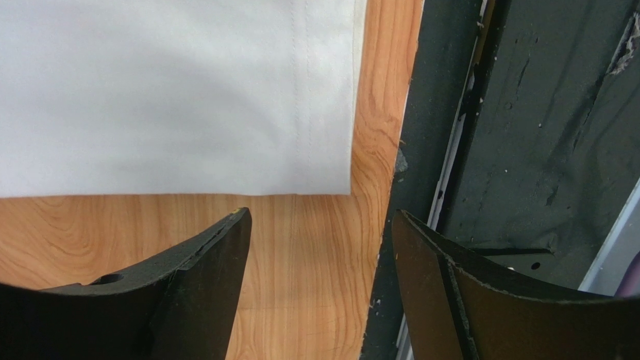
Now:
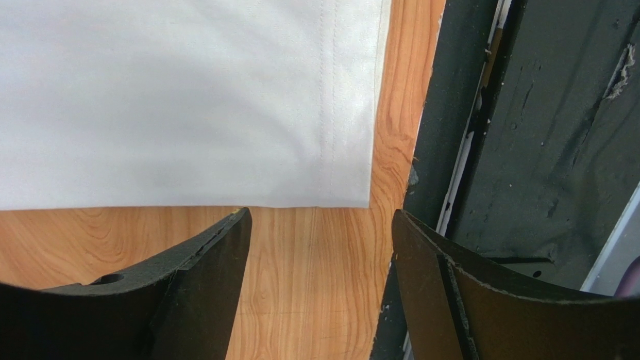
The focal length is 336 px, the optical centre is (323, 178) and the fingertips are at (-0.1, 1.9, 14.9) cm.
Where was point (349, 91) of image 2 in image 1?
[324, 65]
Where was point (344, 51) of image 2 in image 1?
[318, 21]
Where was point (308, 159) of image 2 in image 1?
[283, 143]
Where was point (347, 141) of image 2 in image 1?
[324, 121]
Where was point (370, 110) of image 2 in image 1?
[349, 87]
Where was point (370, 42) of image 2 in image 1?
[346, 11]
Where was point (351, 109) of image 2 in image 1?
[328, 86]
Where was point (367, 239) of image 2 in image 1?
[353, 230]
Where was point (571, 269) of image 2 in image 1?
[572, 261]
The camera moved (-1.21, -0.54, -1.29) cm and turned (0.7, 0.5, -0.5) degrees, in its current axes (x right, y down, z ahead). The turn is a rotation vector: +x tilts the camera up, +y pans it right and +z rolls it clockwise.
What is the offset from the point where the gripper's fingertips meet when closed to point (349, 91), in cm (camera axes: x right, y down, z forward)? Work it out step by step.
Same point in image 1: (324, 65)
Lens distortion: small
Corrected for the turn = (324, 65) rotated by (-0.7, -0.5, 0.5) degrees = (322, 70)
Disparity in x = 322 − 349 = -27 px
Pixels from centre = 322 − 323 = -1 px
Depth = (focal length × move right − pixels from centre × move ahead) / disparity = (336 × (-1.21) − (-1) × (-1.29)) / (-27) = (-406.56 − 1.29) / (-27) = -407.85 / (-27) = 15.1 cm
Right of the camera = (x − centre x) × depth / focal length = (349 − 323) × 15.1 / 336 = 1.2 cm
Down from the camera = (y − centre y) × depth / focal length = (91 − 178) × 15.1 / 336 = -3.9 cm
From the fingertips = (right, down, depth) − fingertips = (1.2, -3.9, 15.1) − (-0.1, 1.9, 14.9) = (1.3, -5.8, 0.2) cm
If I closed now, would that point be between the fingertips? no
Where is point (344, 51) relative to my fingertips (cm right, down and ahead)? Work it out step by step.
Same point in image 1: (318, 21)
Lens distortion: small
Corrected for the turn = (318, 21) rotated by (-0.7, -0.5, 0.5) degrees = (316, 26)
Disparity in x = 316 − 344 = -28 px
Pixels from centre = 316 − 323 = -7 px
Depth = (focal length × move right − pixels from centre × move ahead) / disparity = (336 × (-1.21) − (-7) × (-1.29)) / (-28) = (-406.56 − 9.03) / (-28) = -415.59 / (-28) = 14.8 cm
Right of the camera = (x − centre x) × depth / focal length = (344 − 323) × 14.8 / 336 = 0.9 cm
Down from the camera = (y − centre y) × depth / focal length = (51 − 178) × 14.8 / 336 = -5.6 cm
From the fingertips = (right, down, depth) − fingertips = (0.9, -5.6, 14.8) − (-0.1, 1.9, 14.9) = (1.0, -7.5, -0.1) cm
If I closed now, would that point be between the fingertips? no
